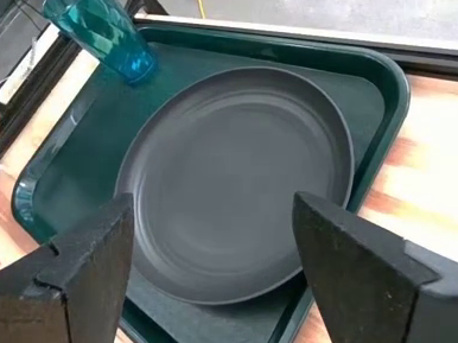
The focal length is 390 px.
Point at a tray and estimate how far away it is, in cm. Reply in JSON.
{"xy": [68, 178], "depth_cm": 55.6}
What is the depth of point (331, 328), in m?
0.085
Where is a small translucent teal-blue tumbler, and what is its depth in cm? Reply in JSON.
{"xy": [83, 8], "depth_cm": 47.2}
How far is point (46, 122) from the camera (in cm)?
65.8
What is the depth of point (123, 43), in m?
0.533
